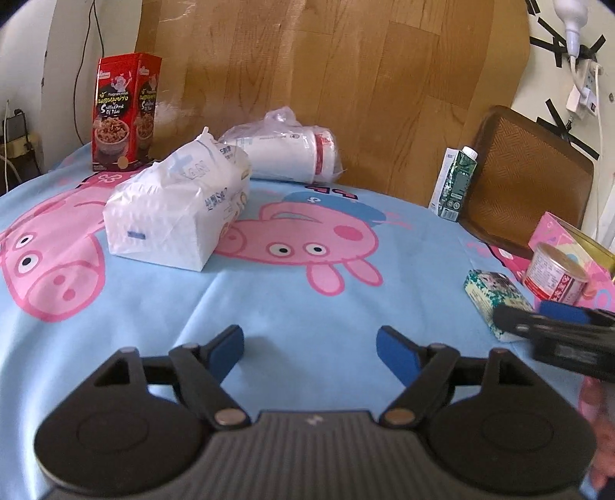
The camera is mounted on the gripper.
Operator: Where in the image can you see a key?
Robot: I can't see the key here.
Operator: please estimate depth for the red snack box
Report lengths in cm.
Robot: 30.0 cm from the camera.
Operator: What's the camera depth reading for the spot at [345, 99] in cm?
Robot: Depth: 42.0 cm.
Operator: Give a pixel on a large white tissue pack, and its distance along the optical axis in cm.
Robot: [172, 215], 16.6 cm
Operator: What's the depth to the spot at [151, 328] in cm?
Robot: It's 14.3 cm away.
